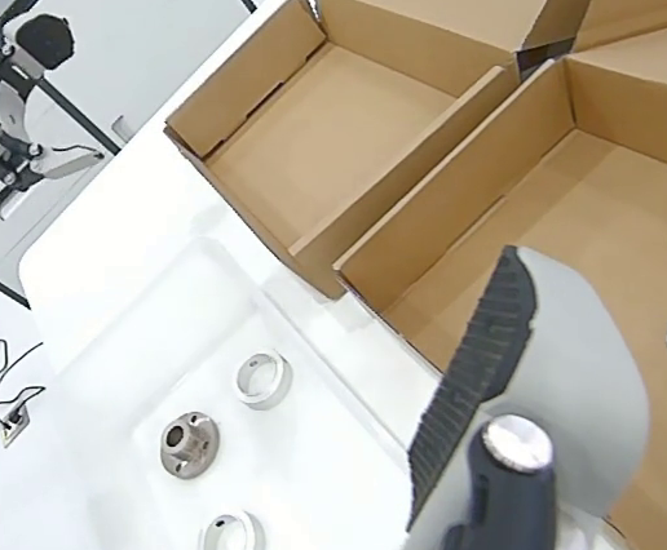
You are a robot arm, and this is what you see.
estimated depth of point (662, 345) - 15.5 in.
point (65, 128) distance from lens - 37.2 in.
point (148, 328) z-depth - 20.1 in.
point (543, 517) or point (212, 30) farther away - Point (212, 30).
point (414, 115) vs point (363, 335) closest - Point (363, 335).
